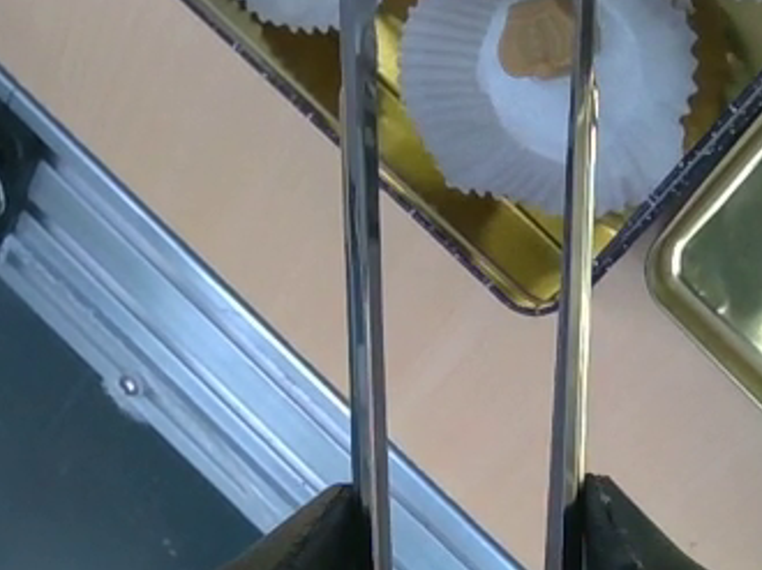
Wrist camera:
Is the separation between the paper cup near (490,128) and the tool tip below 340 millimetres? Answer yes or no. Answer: yes
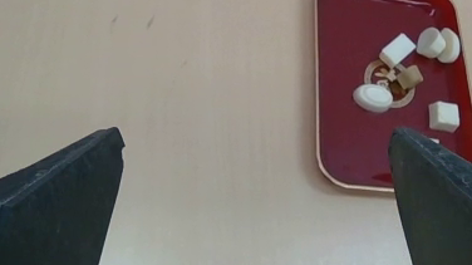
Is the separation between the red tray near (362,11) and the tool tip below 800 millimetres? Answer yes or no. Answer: yes
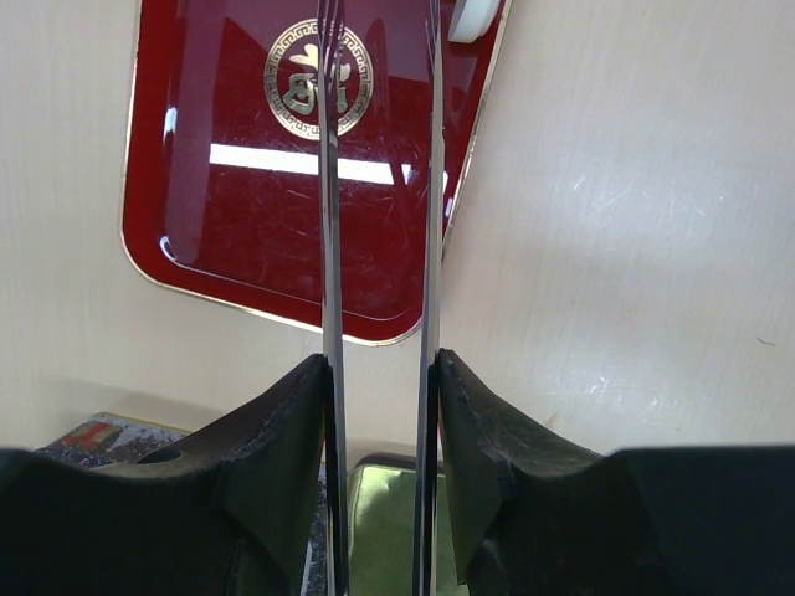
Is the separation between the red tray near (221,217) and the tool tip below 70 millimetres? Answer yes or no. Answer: no
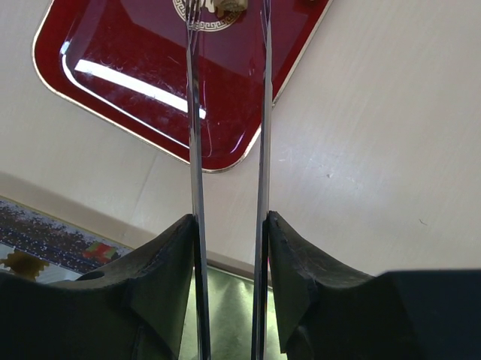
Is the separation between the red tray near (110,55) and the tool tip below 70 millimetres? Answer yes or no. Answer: no
